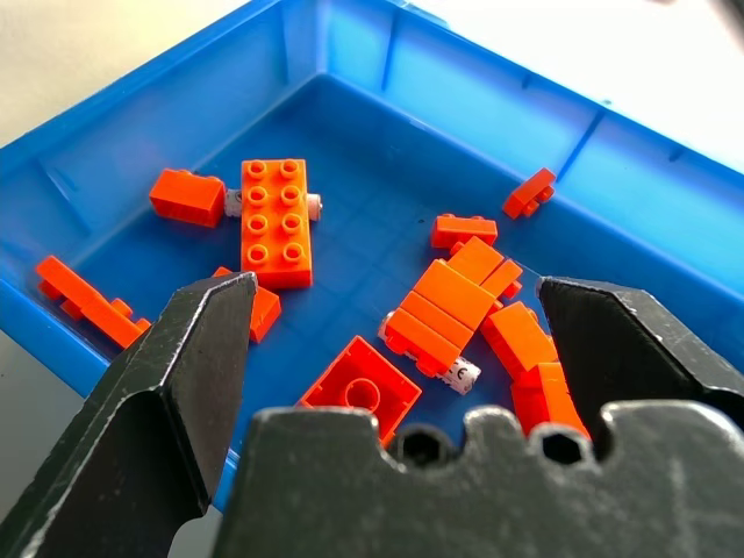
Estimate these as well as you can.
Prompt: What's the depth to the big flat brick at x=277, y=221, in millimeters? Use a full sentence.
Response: Along the camera's viewing axis, the big flat brick at x=277, y=221 is 202 millimeters out.

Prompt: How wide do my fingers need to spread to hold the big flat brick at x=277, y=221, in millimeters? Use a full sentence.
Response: The width across the big flat brick at x=277, y=221 works out to 29 millimeters.

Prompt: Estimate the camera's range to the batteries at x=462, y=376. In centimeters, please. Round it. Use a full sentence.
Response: Looking through the camera, the batteries at x=462, y=376 is about 18 centimeters away.

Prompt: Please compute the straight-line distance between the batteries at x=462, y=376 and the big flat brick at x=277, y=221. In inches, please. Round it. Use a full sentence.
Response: Measured in 3D, the distance from the batteries at x=462, y=376 to the big flat brick at x=277, y=221 is 4 inches.

